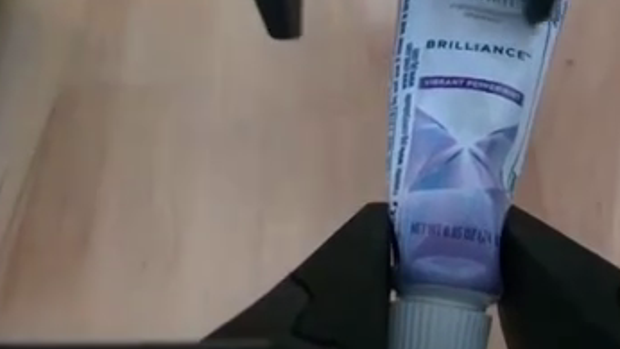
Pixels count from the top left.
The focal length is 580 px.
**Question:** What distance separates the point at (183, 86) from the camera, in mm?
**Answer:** 176 mm

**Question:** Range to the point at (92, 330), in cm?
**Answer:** 14.8 cm

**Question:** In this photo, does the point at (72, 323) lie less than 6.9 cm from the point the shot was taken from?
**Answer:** Nope

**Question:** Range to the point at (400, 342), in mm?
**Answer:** 89 mm

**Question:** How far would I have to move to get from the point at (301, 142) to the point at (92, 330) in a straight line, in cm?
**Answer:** 6.8 cm

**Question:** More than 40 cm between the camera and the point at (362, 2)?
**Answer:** Nope

